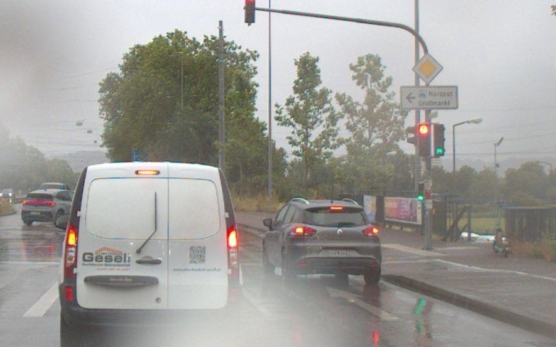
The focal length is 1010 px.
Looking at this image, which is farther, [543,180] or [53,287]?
[543,180]

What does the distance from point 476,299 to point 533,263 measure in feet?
21.9

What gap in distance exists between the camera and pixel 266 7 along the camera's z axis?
2707 cm

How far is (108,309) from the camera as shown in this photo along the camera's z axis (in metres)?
9.23

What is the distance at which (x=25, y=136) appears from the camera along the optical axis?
915 centimetres

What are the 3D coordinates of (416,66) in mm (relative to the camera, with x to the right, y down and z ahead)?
(3650, -2704, 27447)

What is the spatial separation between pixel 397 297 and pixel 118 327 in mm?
18744

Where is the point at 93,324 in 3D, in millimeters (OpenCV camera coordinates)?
(-1687, 1318, 9181)

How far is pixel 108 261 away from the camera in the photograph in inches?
363

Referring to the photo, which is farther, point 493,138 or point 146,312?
point 493,138

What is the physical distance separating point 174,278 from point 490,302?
244 inches

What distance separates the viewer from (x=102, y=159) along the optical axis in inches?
366

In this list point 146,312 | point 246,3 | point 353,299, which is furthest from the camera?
point 246,3

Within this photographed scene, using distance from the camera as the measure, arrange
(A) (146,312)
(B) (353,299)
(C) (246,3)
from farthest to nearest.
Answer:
(C) (246,3)
(B) (353,299)
(A) (146,312)

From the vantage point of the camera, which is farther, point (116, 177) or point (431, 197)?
point (431, 197)

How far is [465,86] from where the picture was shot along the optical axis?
89.7 ft

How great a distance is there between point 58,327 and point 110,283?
2.01 ft

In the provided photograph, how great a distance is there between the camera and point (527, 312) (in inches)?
500

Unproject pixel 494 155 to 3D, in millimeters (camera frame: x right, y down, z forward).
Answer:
(5614, -440, 27243)

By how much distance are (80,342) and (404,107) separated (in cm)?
1903

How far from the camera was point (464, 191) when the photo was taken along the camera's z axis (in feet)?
89.7

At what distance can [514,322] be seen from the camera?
1283cm

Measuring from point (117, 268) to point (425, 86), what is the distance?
19073 mm
